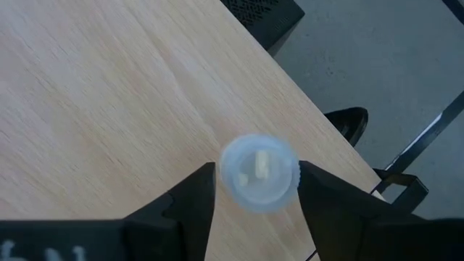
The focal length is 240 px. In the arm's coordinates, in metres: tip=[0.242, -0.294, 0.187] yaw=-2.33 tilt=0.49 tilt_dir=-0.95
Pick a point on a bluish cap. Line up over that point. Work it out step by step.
Bluish cap: at (259, 172)
Where the gripper would land: (257, 172)
Error right in the image ≈ -0.002 m
Error up in the image ≈ 0.001 m
Image right, in the arm's axes = (cos(yaw), sin(yaw)) = (cos(-2.33), sin(-2.33)) = (-0.688, -0.725)
Image up, in the arm's axes = (-sin(yaw), cos(yaw)) = (0.725, -0.688)
Move = error right × image right + error up × image up = -0.002 × (-0.688, -0.725) + 0.001 × (0.725, -0.688) = (0.002, 0.001) m
Goal = tip + move = (0.242, -0.294) + (0.002, 0.001) = (0.244, -0.293) m
Distance to move = √(0.002² + 0.001²) = 0.002 m
Lined up to begin with (within 0.02 m)? 0.002 < 0.02, so yes
